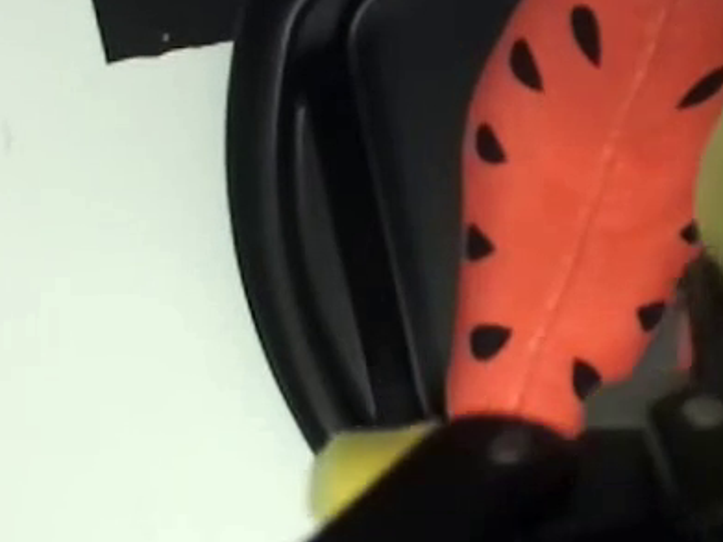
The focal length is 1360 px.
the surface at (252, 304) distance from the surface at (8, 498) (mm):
119
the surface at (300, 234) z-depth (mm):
327
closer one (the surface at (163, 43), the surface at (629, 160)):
surface at (629, 160)
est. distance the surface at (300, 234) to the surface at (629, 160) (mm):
92
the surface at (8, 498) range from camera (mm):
412
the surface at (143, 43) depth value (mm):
360
